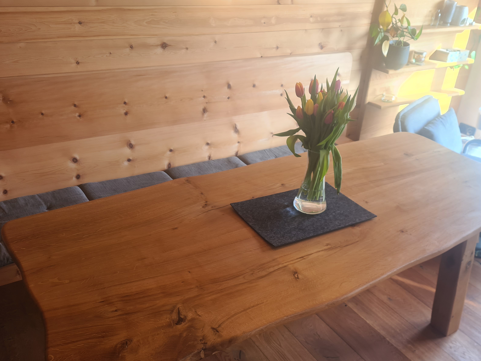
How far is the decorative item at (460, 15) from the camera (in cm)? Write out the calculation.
Opposite edges: (463, 5), (457, 25)
Real size ≈ 14.9 cm
Apparent size = sqrt((463 - 457)^2 + (25 - 5)^2) = 21 px
Focal length ≈ 460 px
Depth = focal length * real size / apparent size = 460 * 14.9 / 21 = 326.4 cm
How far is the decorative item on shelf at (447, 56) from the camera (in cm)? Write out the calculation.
Opposite edges: (430, 55), (468, 55)
Real size ≈ 27.9 cm
Apparent size = 468 - 430 = 38 px
Depth = focal length * real size / apparent size = 460 * 27.9 / 38 = 337.7 cm
